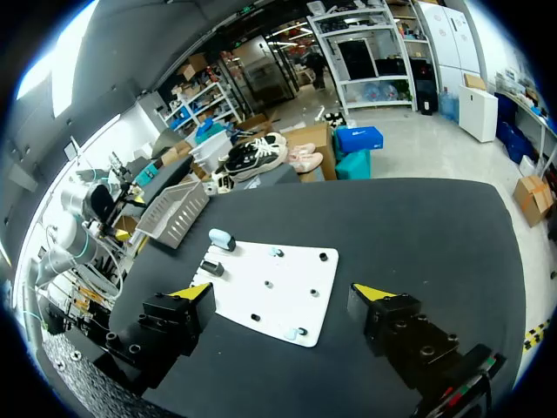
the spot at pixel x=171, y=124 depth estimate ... 146 in
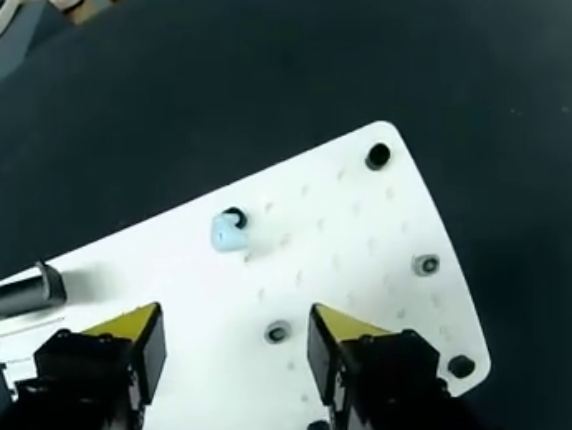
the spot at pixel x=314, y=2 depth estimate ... 8 in
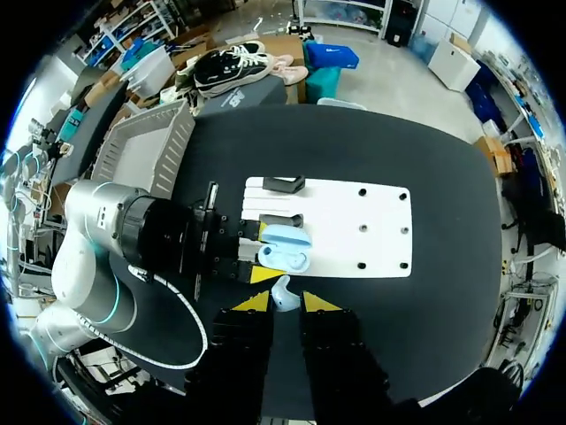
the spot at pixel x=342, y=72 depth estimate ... 50 in
